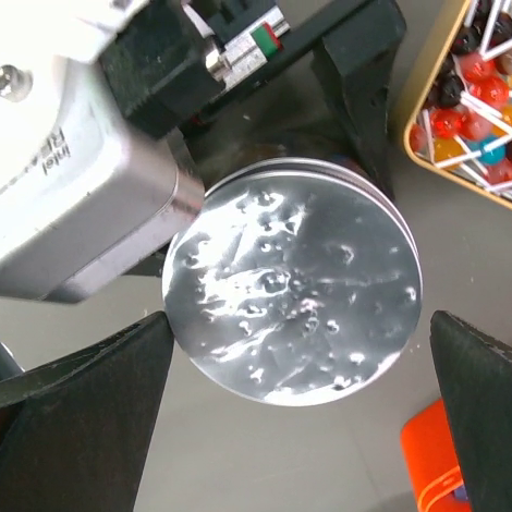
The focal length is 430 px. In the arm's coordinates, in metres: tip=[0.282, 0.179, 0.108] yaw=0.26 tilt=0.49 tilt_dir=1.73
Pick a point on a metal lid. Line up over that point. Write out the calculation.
Metal lid: at (292, 280)
Spot straight below the gripper: (301, 322)
Error right in the picture ≈ -0.003 m
Error up in the picture ≈ 0.019 m
Picture right, in the arm's axes = (cos(yaw), sin(yaw)) = (cos(0.26), sin(0.26)) = (0.966, 0.257)
Picture up, in the arm's axes = (-sin(yaw), cos(yaw)) = (-0.257, 0.966)
Move = error right · picture right + error up · picture up = -0.003 · (0.966, 0.257) + 0.019 · (-0.257, 0.966) = (-0.008, 0.018) m
Goal = tip + move = (0.282, 0.179) + (-0.008, 0.018) = (0.274, 0.197) m
Distance to move = √((-0.008)² + 0.018²) = 0.01970 m
Lined up to begin with (within 0.02 m)? 0.01970 < 0.02, so yes
